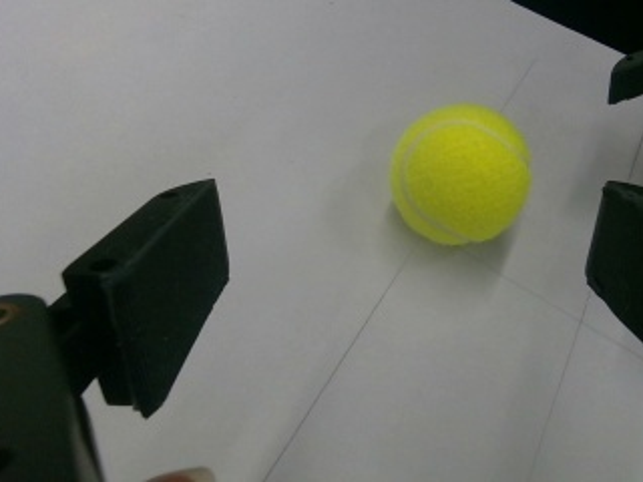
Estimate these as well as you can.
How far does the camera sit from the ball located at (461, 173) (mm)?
183 millimetres
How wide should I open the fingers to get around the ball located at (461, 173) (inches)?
2.5 inches
